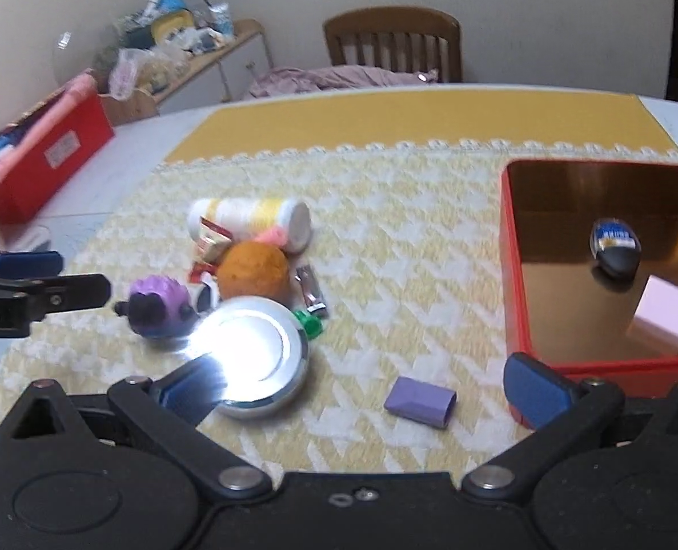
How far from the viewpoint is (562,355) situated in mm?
235

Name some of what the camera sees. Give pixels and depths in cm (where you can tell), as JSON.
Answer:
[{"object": "round mirror", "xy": [257, 358]}, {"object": "red tin", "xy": [657, 369], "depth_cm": 15.4}, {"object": "purple block", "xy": [420, 401], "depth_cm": 22.6}, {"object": "red box", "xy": [46, 161], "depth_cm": 59.8}, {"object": "pink block", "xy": [666, 315], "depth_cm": 21.3}]

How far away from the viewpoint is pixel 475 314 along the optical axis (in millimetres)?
279

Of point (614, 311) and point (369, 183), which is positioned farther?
point (369, 183)

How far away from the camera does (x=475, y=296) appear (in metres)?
0.290

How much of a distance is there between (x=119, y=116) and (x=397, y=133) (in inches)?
25.36

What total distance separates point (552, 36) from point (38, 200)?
1335mm

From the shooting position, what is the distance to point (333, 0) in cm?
107.7

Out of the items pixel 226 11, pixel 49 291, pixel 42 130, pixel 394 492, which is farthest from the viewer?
pixel 226 11

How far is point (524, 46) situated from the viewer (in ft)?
3.397

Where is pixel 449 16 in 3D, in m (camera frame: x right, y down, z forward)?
(0.264, -0.639, 0.887)

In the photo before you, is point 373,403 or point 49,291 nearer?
point 49,291

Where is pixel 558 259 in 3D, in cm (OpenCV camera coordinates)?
(16.3, -1.0, 28.7)

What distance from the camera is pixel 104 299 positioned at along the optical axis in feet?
0.741

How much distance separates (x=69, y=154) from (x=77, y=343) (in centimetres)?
49.1

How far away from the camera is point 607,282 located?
26.2 cm

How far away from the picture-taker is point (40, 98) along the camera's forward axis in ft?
2.406

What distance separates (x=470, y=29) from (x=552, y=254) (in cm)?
105.2
